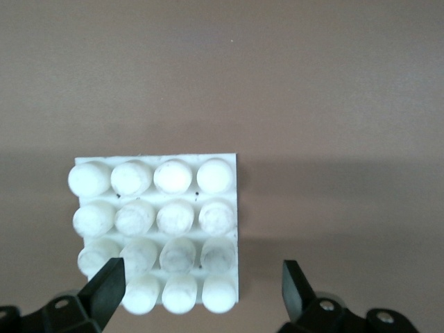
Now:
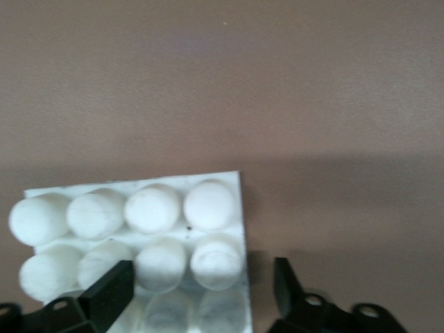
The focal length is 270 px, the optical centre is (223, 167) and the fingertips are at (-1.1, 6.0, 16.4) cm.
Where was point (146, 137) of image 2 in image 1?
[168, 122]
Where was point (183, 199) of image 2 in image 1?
[195, 172]
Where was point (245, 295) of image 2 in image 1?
[235, 243]
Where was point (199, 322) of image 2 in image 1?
[202, 259]
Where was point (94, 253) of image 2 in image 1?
[129, 206]
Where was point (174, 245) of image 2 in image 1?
[186, 204]
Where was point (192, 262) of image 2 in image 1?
[200, 215]
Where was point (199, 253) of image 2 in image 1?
[205, 209]
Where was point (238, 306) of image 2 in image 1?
[230, 249]
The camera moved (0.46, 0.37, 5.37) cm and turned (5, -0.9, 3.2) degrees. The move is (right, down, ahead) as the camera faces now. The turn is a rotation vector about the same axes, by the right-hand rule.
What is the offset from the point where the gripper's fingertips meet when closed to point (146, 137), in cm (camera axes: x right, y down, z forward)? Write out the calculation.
In image 1: (168, 122)
Lens distortion: small
Without the rotation = (168, 122) rotated by (-5, 0.9, -3.2) degrees = (171, 149)
Parallax in x = 171 - 146 = 25 px
Pixels from centre = 171 - 223 = -52 px
Depth = (focal length · move right - pixels from centre · move ahead) / parallax = (270 · 0.46 - (-52) · 5.37) / 25 = (124.2 - (-279.24)) / 25 = 403.44 / 25 = 16.1 cm
Right of the camera = (x - centre x) · depth / focal length = (146 - 223) · 16.1 / 270 = -4.6 cm
Down from the camera = (y - centre y) · depth / focal length = (137 - 167) · 16.1 / 270 = -1.8 cm
Offset = (right, down, depth) - fingertips = (-4.6, -1.8, 16.1) - (-1.1, 6.0, 16.4) = (-3.5, -7.8, -0.3) cm
Between the fingers? no
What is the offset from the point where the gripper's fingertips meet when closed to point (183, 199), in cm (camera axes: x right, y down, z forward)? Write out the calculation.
In image 1: (195, 172)
Lens distortion: small
Without the rotation = (195, 172) rotated by (-5, 0.9, -3.2) degrees = (200, 197)
Parallax in x = 200 - 183 = 17 px
Pixels from centre = 200 - 223 = -23 px
Depth = (focal length · move right - pixels from centre · move ahead) / parallax = (270 · 0.46 - (-23) · 5.37) / 17 = (124.2 - (-123.51)) / 17 = 247.71 / 17 = 14.6 cm
Right of the camera = (x - centre x) · depth / focal length = (183 - 223) · 14.6 / 270 = -2.2 cm
Down from the camera = (y - centre y) · depth / focal length = (199 - 167) · 14.6 / 270 = 1.7 cm
Offset = (right, down, depth) - fingertips = (-2.2, 1.7, 14.6) - (-1.1, 6.0, 16.4) = (-1.1, -4.3, -1.8) cm
Between the fingers? no
